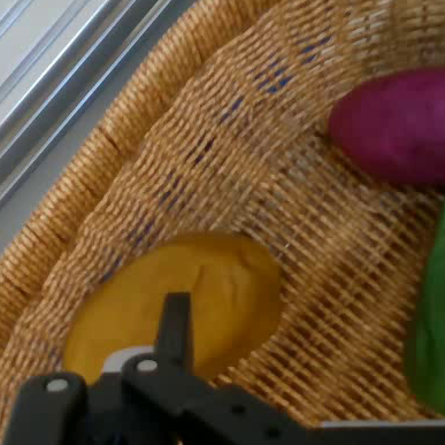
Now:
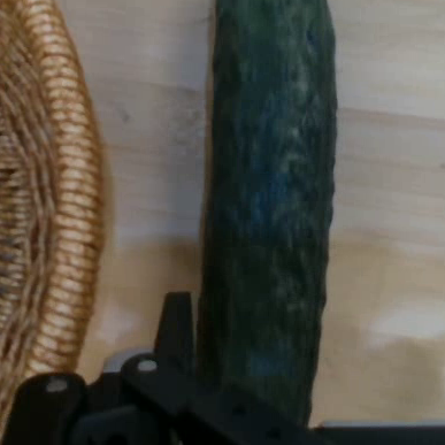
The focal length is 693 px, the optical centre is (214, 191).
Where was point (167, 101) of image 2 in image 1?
out of view
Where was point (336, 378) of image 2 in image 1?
out of view
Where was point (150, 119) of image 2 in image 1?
out of view
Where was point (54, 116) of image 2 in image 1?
out of view
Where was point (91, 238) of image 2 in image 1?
out of view
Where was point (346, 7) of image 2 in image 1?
out of view
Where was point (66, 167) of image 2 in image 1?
out of view
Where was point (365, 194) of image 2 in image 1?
out of view
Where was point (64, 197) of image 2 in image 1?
out of view
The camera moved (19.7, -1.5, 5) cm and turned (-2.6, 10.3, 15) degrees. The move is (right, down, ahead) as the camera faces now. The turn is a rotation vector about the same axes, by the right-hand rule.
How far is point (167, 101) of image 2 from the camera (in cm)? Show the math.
Match in image 1: out of view, so can't triangulate
Depth by eye ≈ 24.9 cm
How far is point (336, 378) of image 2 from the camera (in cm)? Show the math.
Match in image 1: out of view, so can't triangulate
Depth by eye ≈ 22.4 cm
